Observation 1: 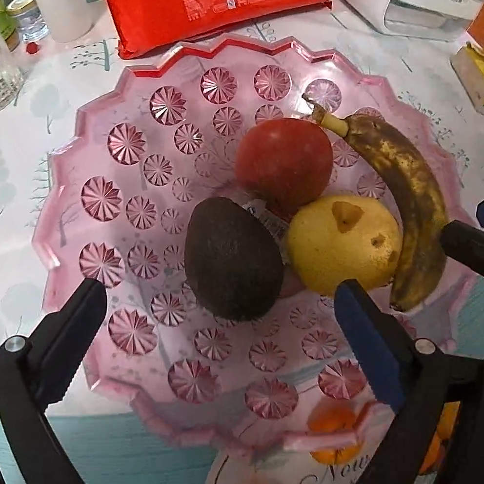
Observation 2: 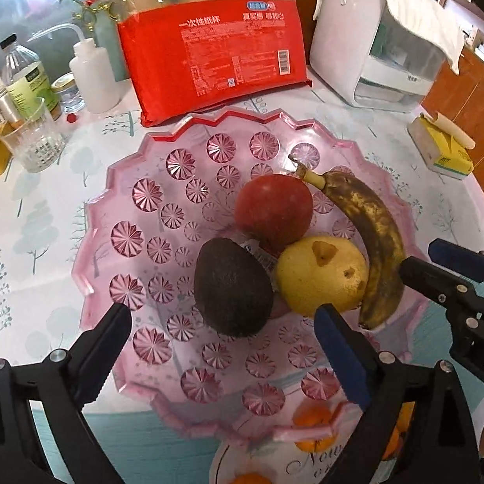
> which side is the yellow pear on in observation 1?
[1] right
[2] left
[1]
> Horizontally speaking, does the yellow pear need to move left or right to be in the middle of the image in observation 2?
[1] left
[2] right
[1]
